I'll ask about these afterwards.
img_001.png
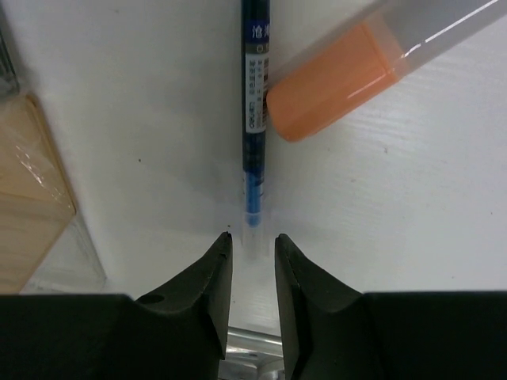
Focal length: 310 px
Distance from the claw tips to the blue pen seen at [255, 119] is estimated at 6 centimetres.
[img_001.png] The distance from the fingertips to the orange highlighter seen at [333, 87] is 8 centimetres.
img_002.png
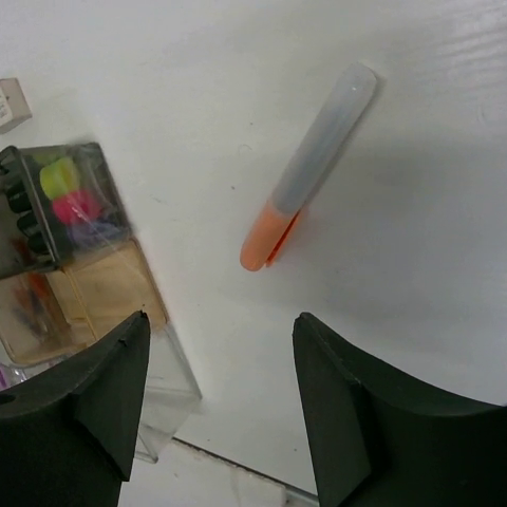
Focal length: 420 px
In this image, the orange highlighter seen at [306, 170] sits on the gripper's right.
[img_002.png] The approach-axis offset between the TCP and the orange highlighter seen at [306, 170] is 8 centimetres.
